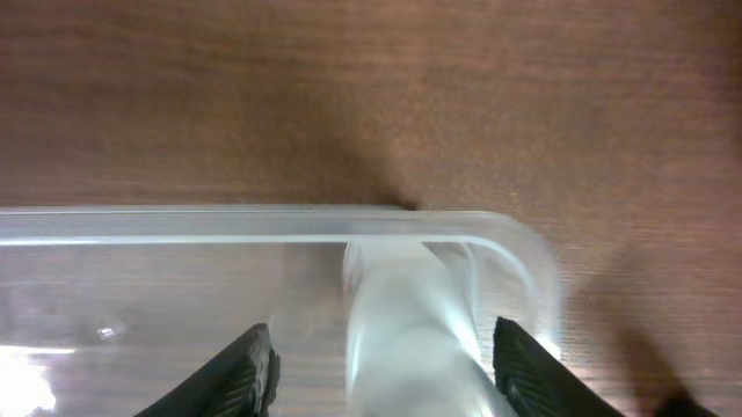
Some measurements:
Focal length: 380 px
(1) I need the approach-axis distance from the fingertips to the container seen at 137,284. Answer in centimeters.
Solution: About 7.4 centimeters, forward only.
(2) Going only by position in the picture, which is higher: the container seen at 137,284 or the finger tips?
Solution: In the picture, the container seen at 137,284 appears higher than the finger tips.
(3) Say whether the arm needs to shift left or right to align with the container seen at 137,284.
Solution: Easy: left.
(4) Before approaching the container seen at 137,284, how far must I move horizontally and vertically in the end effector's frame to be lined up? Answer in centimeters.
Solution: Go 11.0 centimeters left and 3.7 centimeters down.
